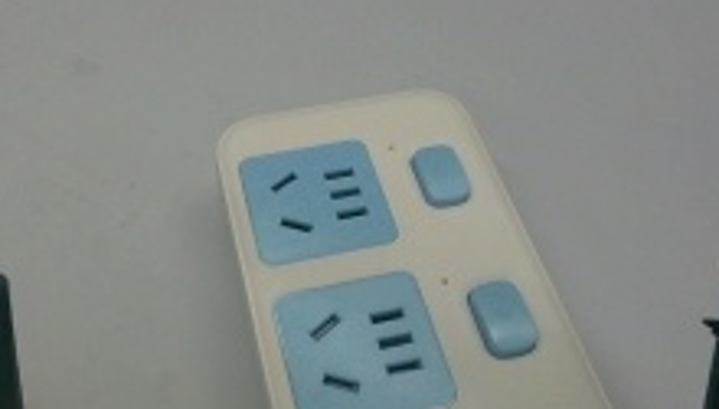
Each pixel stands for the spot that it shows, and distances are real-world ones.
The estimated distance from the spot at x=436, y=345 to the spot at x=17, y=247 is 12.4 centimeters.
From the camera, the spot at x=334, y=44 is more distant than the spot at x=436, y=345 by 10.2 centimeters.
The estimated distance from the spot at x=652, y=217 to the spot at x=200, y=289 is 13.6 centimeters.
